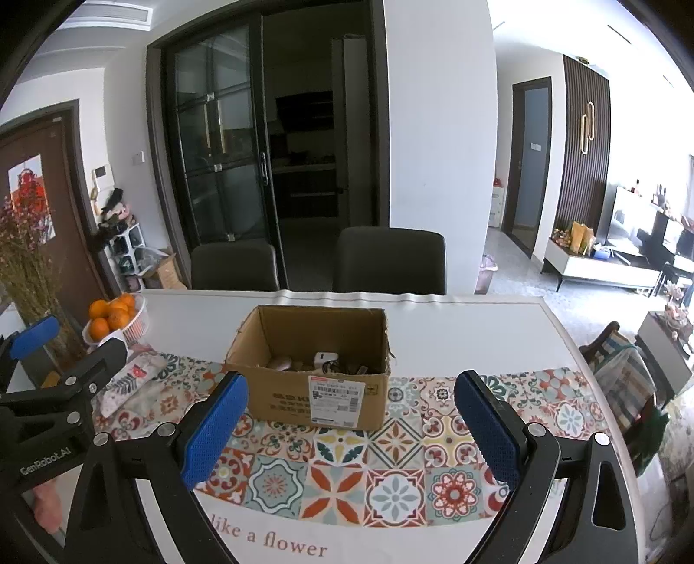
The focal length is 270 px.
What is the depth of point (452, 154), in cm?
121.7
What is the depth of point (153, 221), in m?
1.568
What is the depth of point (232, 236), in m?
1.773
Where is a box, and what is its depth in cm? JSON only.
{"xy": [295, 332], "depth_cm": 49.2}
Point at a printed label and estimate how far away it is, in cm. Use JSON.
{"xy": [336, 400], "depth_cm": 36.4}
